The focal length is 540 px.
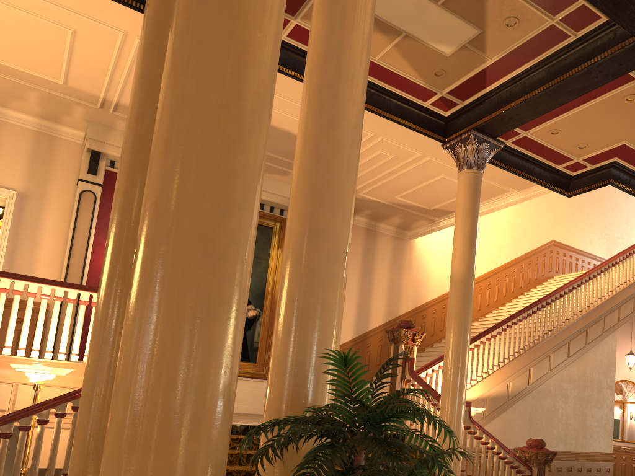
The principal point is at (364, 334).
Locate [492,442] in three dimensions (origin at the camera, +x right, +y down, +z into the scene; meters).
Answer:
(1.95, 1.58, 7.82)

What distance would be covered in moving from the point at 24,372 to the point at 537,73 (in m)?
6.65

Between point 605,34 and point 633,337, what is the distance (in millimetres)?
12712

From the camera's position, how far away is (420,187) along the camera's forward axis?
35.6ft

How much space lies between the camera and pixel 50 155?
9.45m

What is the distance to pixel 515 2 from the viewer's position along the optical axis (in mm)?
5653

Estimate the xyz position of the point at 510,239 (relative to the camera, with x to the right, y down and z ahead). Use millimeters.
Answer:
(4353, -2754, 15708)

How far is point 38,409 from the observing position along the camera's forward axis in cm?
481

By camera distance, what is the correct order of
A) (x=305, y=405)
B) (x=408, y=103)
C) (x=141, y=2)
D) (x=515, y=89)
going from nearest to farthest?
(x=305, y=405), (x=141, y=2), (x=515, y=89), (x=408, y=103)

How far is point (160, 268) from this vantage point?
59.4 inches

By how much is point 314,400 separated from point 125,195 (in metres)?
1.25

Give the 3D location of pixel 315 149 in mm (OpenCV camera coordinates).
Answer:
(-242, -946, 2767)

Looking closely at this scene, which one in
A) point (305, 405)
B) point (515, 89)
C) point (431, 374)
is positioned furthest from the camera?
point (431, 374)

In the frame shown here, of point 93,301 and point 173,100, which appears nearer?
point 173,100

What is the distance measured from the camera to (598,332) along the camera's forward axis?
11444mm

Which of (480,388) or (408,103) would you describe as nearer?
(408,103)

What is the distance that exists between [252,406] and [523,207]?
1016 centimetres

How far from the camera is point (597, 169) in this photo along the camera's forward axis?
910 centimetres

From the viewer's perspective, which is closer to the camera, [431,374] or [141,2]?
[141,2]

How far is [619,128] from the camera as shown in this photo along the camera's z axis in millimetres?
7865

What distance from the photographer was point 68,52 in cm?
732

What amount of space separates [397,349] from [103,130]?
6.39 meters

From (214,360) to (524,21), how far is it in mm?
6008
